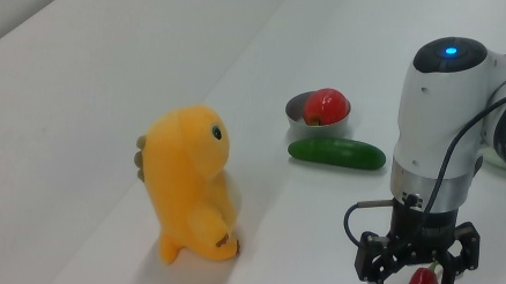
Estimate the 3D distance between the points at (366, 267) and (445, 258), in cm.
9.6
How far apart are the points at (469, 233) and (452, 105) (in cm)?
22.2
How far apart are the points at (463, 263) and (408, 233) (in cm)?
11.8
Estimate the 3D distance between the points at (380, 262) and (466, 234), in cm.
10.9
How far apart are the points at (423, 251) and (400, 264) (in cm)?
3.2
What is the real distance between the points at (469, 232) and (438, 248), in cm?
4.4
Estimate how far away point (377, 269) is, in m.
0.871
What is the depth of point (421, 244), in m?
0.805
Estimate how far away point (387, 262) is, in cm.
85.7
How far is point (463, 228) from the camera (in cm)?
85.9
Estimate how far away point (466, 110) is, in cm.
69.7
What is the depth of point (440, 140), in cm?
71.4
